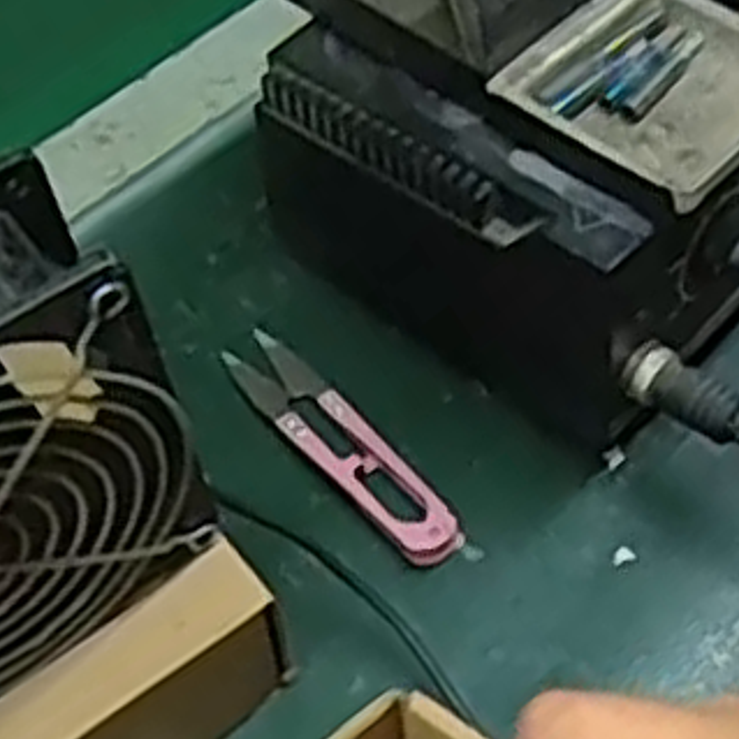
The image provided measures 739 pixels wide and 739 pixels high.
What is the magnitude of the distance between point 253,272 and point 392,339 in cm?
5.6

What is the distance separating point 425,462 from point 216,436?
0.067m

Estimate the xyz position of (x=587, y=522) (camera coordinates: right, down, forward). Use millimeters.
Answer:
(67, 47, 449)

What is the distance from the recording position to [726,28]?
0.426 meters

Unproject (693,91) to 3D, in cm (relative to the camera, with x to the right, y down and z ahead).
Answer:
(9.3, -8.0, 41.7)

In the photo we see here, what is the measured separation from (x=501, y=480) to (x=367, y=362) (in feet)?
0.203

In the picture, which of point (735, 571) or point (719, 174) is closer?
point (719, 174)

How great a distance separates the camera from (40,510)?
13.05 inches

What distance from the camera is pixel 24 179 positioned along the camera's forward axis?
0.316m

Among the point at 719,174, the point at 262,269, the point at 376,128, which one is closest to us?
the point at 719,174

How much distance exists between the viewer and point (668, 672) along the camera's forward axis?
0.420m

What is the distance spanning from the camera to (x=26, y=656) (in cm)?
36.6

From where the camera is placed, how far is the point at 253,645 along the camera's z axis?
407 mm

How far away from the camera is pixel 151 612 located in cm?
38.6

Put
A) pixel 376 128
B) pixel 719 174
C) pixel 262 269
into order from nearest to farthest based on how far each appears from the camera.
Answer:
pixel 719 174 < pixel 376 128 < pixel 262 269

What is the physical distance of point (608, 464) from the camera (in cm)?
46.2

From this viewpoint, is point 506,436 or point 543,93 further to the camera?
point 506,436

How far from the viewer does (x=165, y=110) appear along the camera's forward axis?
21.86 inches

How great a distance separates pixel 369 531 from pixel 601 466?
0.251ft

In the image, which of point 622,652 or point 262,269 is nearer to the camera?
point 622,652

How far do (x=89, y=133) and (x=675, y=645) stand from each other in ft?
0.923

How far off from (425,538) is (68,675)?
0.112m

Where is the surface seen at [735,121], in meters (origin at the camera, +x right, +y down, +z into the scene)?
(0.103, -0.070, 0.408)
